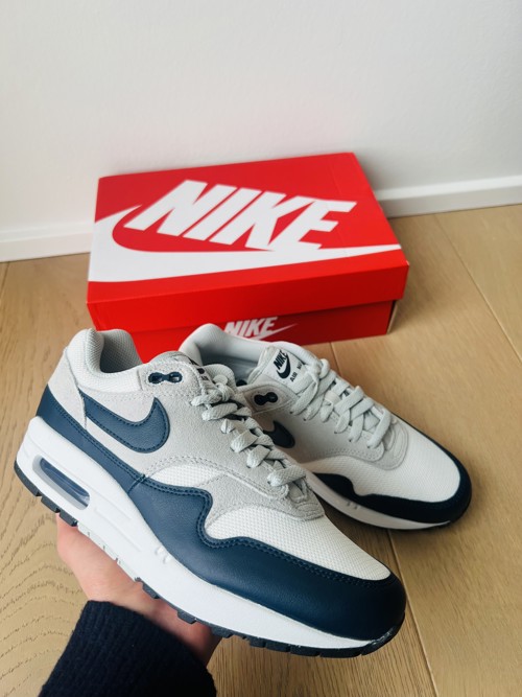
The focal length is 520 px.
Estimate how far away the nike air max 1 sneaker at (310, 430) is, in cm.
48.5
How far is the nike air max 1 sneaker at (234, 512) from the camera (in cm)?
35.0
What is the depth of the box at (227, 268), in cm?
64.6
